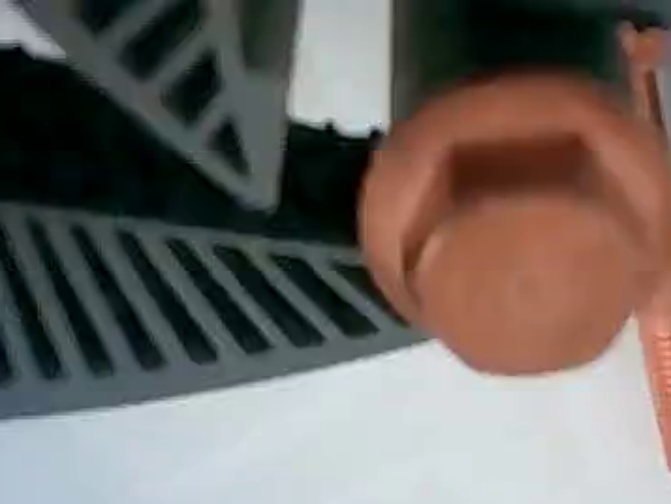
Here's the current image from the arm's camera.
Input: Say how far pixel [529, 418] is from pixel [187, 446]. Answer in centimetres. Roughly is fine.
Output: approx. 11 centimeters
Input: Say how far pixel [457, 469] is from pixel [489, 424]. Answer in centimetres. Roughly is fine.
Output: approx. 2 centimeters
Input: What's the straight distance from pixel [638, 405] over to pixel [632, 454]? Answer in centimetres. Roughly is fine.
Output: approx. 2 centimeters
